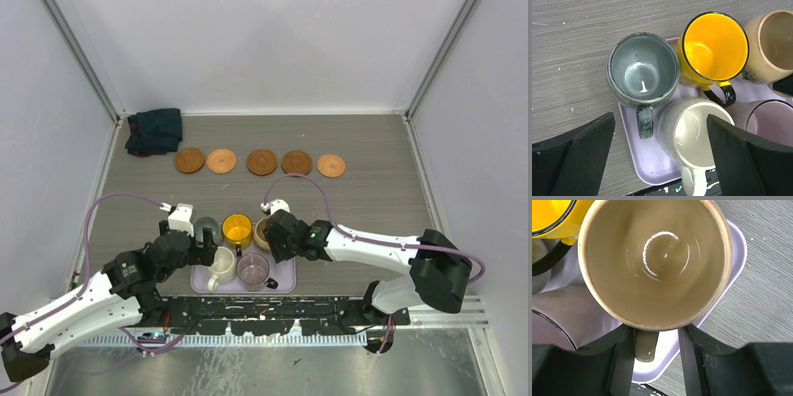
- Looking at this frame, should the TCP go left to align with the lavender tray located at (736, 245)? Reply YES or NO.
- NO.
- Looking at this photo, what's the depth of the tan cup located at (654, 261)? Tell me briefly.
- Estimated at 4.8 inches.
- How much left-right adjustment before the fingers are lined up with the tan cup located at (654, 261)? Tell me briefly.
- Estimate: 0.1 inches to the left.
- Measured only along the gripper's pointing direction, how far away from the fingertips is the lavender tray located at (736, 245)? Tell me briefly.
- 2.4 inches.
